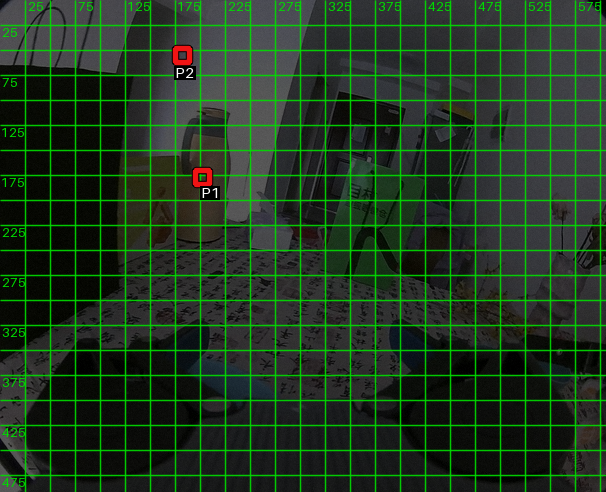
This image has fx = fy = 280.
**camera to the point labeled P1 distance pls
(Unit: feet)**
2.0 feet

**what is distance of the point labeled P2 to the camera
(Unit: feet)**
9.1 feet

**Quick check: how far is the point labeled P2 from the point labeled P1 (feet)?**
11.3 feet

